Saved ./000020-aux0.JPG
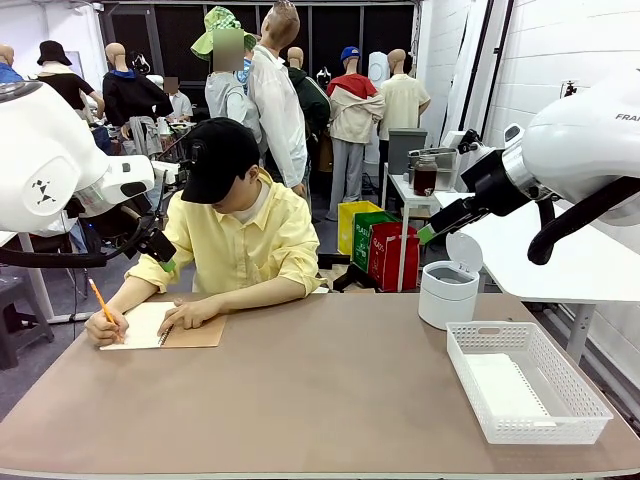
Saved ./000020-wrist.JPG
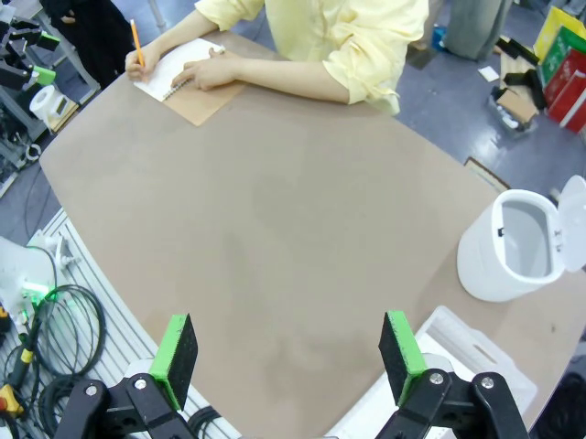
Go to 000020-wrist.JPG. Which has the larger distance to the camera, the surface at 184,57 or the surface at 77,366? the surface at 184,57
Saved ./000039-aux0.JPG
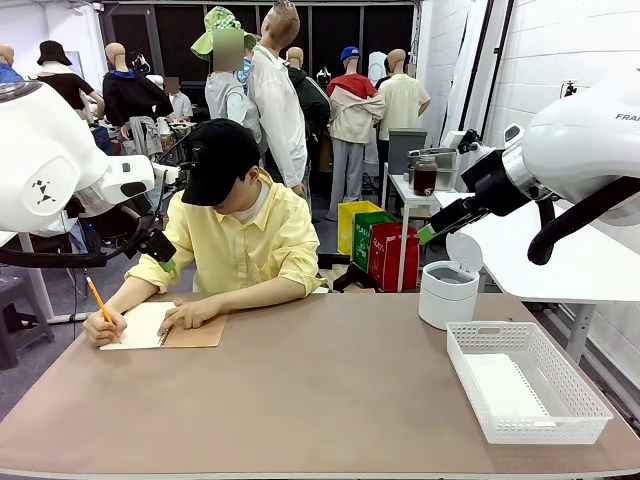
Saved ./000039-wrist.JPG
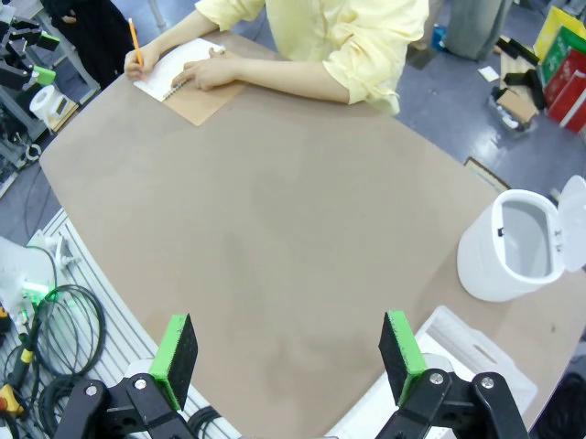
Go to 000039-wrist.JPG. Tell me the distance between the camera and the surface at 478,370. around 42.7 centimetres
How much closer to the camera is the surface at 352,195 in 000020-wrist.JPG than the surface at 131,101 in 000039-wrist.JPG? 14.4 centimetres
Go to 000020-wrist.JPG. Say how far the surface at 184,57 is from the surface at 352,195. around 56.1 centimetres
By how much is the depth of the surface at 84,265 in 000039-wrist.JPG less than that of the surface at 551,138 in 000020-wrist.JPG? 83.5 centimetres
